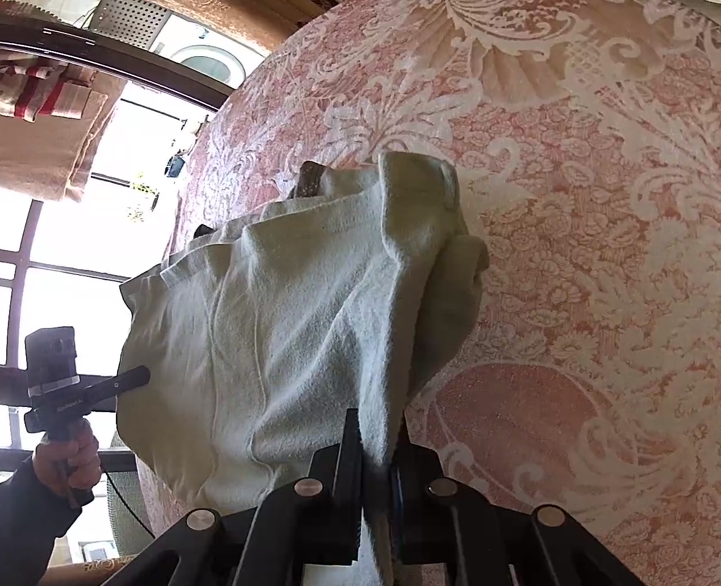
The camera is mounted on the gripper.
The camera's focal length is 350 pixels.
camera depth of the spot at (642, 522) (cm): 7
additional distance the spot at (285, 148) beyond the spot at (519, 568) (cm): 18
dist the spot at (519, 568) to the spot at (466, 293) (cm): 8
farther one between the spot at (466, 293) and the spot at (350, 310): spot at (350, 310)
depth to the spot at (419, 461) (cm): 9
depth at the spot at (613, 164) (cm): 10
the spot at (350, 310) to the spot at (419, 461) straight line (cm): 6
